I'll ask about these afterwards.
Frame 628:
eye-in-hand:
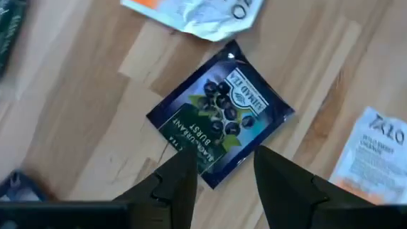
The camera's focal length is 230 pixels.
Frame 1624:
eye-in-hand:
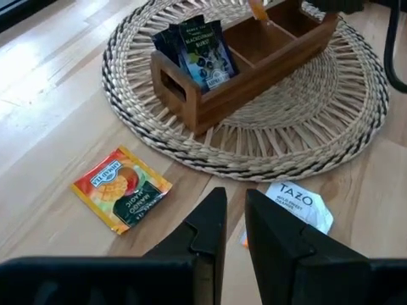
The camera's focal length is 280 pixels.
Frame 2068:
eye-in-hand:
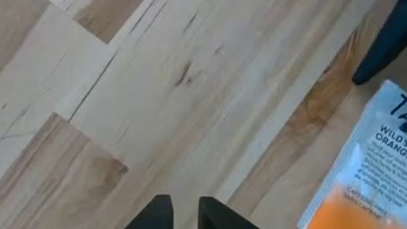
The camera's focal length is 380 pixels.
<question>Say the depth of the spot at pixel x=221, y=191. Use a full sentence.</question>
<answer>The spot at pixel x=221, y=191 is at a depth of 17.0 centimetres.</answer>
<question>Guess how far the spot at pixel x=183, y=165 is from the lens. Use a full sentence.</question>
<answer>The spot at pixel x=183, y=165 sits 17.0 centimetres from the camera.</answer>
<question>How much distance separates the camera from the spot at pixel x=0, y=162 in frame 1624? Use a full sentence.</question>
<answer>The camera is separated from the spot at pixel x=0, y=162 in frame 1624 by 28.3 centimetres.</answer>
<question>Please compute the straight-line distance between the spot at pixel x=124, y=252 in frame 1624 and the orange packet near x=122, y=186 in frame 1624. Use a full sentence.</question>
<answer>The actual distance between the spot at pixel x=124, y=252 in frame 1624 and the orange packet near x=122, y=186 in frame 1624 is close to 6.2 centimetres.</answer>
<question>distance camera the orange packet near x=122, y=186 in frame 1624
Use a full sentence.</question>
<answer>The estimated depth of the orange packet near x=122, y=186 in frame 1624 from the camera is 26.6 centimetres.</answer>
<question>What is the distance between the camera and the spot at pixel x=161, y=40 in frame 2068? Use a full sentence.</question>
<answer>Relative to the camera, the spot at pixel x=161, y=40 in frame 2068 sits at a depth of 17.9 centimetres.</answer>
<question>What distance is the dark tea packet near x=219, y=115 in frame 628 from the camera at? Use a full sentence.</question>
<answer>The camera sees the dark tea packet near x=219, y=115 in frame 628 at a depth of 15.1 centimetres.</answer>
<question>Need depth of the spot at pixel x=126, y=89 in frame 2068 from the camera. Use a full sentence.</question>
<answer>The z-distance from the camera to the spot at pixel x=126, y=89 in frame 2068 is 17.3 centimetres.</answer>
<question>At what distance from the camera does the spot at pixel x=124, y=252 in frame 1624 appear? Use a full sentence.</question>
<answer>The spot at pixel x=124, y=252 in frame 1624 lies at roughly 23.7 centimetres from the camera.</answer>
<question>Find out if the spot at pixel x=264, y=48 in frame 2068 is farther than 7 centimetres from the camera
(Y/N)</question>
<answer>Y</answer>
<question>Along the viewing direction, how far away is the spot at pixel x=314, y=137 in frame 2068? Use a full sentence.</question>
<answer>From the lens, the spot at pixel x=314, y=137 in frame 2068 is about 17.9 centimetres away.</answer>
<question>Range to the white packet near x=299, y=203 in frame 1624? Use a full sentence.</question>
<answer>The camera is separated from the white packet near x=299, y=203 in frame 1624 by 26.1 centimetres.</answer>
